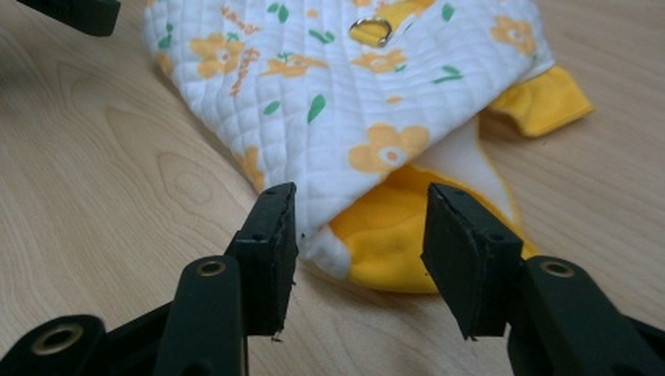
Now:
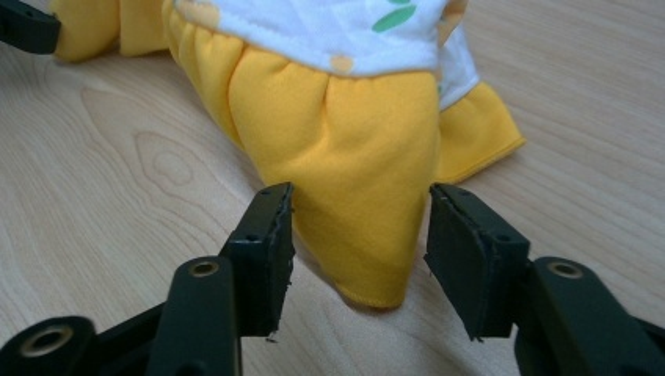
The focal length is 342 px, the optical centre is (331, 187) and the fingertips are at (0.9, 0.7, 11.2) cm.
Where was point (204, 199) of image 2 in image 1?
[223, 218]
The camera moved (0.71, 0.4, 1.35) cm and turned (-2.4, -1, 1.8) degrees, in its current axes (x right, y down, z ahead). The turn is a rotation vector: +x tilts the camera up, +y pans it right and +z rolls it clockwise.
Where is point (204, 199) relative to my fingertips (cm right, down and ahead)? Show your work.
Same point in image 1: (223, 218)
Lens distortion: small
With the camera's turn undone = (223, 218) rotated by (2.4, 1, -1.8) degrees = (231, 207)
Shift in x = 231 - 204 = 27 px
Pixels from centre = 231 - 331 = -100 px
Depth = (focal length · move right - pixels from centre · move ahead) / shift = (342 · 0.71 - (-100) · 1.35) / 27 = (242.82 - (-135)) / 27 = 377.82 / 27 = 14.0 cm
Right of the camera = (x - centre x) · depth / focal length = (204 - 331) · 14.0 / 342 = -5.2 cm
Down from the camera = (y - centre y) · depth / focal length = (199 - 187) · 14.0 / 342 = 0.5 cm
Offset = (right, down, depth) - fingertips = (-5.2, 0.5, 14.0) - (0.9, 0.7, 11.2) = (-6.1, -0.2, 2.8) cm
Would closing now pinch that exact spot? no
